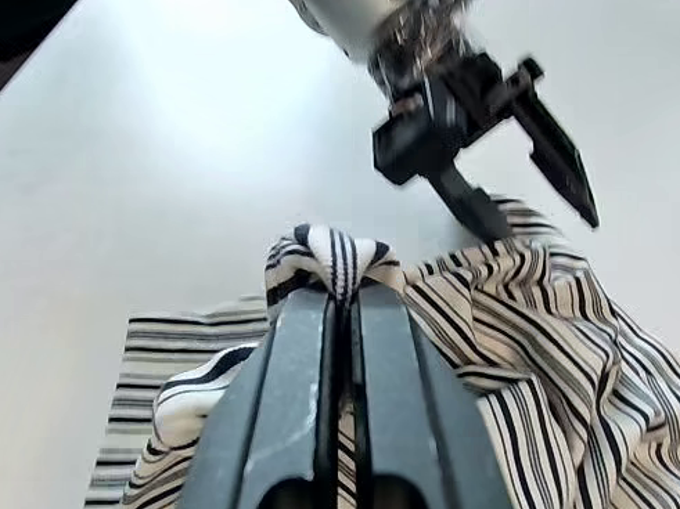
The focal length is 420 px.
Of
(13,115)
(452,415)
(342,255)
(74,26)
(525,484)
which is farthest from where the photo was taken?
(74,26)

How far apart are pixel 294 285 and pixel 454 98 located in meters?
0.157

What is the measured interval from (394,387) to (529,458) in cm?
16.7

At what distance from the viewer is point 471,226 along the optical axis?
239mm

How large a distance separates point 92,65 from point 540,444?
44.4 cm

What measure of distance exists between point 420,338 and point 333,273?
2.6 centimetres

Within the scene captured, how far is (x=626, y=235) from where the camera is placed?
338 millimetres

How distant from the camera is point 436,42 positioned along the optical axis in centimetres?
21.7

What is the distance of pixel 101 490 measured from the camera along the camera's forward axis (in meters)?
0.192

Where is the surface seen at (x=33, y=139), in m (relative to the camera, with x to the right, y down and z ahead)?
(-0.226, -0.085, 0.318)

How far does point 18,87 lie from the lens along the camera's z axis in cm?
34.9

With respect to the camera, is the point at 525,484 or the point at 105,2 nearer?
the point at 525,484

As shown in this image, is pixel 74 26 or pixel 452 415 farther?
pixel 74 26

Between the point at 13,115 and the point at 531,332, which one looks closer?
the point at 531,332

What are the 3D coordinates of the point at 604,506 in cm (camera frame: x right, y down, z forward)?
(13.1, 12.5, 20.2)

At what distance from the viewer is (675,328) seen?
288 millimetres

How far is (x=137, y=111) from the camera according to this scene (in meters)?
0.353

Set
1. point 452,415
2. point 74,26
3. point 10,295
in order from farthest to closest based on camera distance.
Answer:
point 74,26, point 10,295, point 452,415

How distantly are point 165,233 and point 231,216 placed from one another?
4.5cm

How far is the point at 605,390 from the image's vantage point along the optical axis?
0.215 meters

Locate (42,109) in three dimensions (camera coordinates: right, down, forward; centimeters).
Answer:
(-23.3, -11.3, 33.7)

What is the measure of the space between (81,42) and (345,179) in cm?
28.9

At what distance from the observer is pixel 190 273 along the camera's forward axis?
0.266 meters
